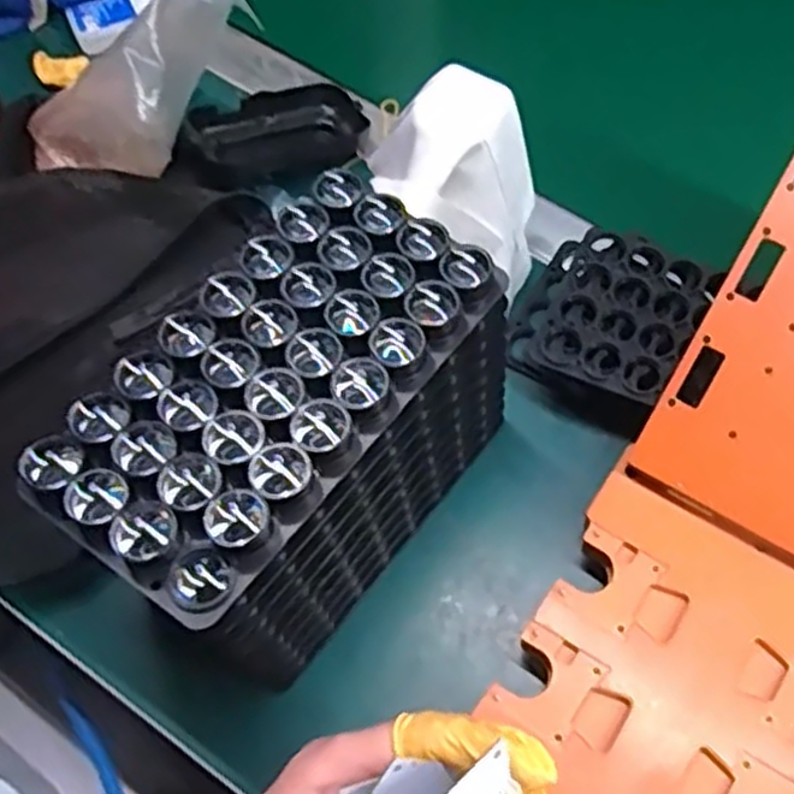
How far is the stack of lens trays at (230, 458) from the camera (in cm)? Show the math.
Edges: (438, 224), (141, 594)
Physical span ≈ 22.6 cm
Span in the image = sqrt((438 - 141)^2 + (594 - 224)^2) = 474 px
Focal length ≈ 850 px
Depth = focal length * physical span / span in the image = 850 * 22.6 / 474 = 40.5 cm
